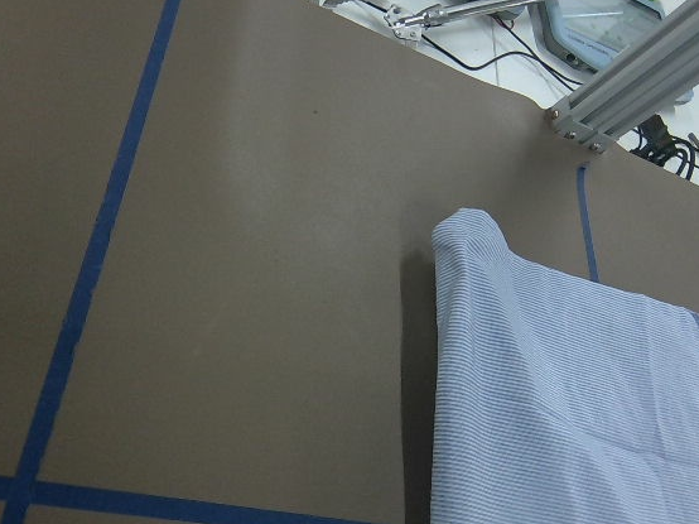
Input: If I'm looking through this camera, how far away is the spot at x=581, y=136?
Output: about 58.1 centimetres
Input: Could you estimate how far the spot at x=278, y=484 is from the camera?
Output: about 31.8 centimetres
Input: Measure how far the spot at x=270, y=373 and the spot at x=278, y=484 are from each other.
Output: about 6.1 centimetres
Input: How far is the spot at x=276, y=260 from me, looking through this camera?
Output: about 37.5 centimetres
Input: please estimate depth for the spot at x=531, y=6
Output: about 89.0 centimetres
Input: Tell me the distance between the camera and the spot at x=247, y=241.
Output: about 37.0 centimetres
